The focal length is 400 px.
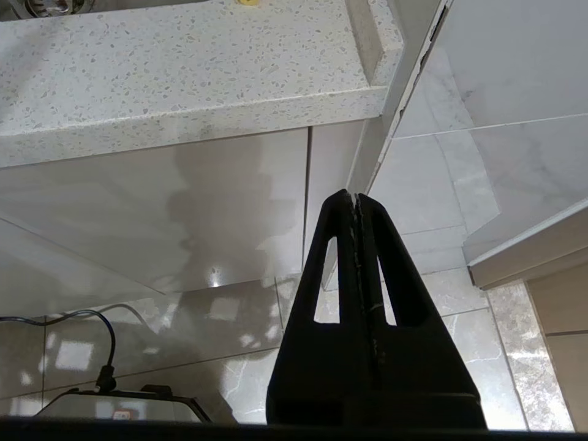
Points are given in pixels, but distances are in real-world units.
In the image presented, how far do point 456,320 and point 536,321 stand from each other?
22.3 centimetres

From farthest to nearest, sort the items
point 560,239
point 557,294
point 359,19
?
point 557,294, point 560,239, point 359,19

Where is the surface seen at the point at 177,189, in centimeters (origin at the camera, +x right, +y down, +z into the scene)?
(-12.0, -3.3, 42.0)

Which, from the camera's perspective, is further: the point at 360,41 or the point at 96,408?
the point at 96,408

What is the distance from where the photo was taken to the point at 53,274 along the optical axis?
2.209ft

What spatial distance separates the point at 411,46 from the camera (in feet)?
0.79

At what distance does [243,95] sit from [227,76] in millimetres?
20

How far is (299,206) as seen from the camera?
21.36 inches

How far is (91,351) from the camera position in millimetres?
1005

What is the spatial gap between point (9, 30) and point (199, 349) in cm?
84.6

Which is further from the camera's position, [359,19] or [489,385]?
[489,385]

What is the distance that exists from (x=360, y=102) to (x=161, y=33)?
0.16 m

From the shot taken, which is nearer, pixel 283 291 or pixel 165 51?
pixel 165 51

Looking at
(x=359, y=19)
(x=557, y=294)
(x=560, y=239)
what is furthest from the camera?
(x=557, y=294)

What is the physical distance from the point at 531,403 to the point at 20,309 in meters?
1.26

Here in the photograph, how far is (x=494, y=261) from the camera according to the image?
929 millimetres

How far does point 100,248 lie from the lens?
1.893 ft

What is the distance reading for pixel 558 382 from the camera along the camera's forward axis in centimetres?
100.1

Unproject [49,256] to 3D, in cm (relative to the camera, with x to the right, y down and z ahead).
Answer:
(-34.5, 5.2, 57.6)

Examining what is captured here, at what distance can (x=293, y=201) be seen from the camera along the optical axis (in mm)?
518

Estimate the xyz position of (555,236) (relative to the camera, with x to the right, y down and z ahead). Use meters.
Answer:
(0.505, 0.031, 0.728)

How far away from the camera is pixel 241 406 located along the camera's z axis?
38.95 inches

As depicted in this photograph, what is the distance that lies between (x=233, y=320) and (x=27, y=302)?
1.450 ft
